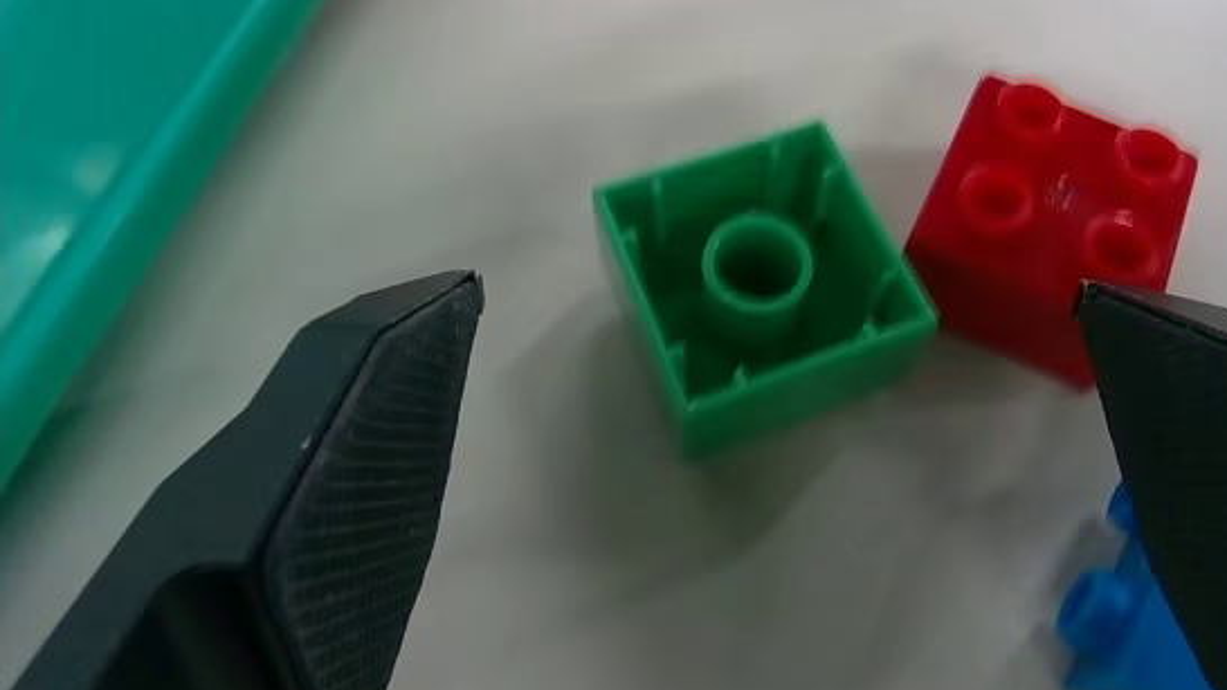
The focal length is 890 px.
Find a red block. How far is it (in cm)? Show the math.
Position in the image: (1050, 198)
Edge pixels: (998, 349), (1099, 120)
Apparent size = sqrt((1099 - 998)^2 + (349 - 120)^2) = 250 px
Physical size: about 3.4 cm
Distance = focal length * physical size / apparent size = 890 * 3.4 / 250 = 12.1 cm
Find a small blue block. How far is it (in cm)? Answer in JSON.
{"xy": [1135, 675], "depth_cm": 9.5}
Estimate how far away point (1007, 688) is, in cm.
10.2
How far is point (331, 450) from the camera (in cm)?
6.4
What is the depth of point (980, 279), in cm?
11.3
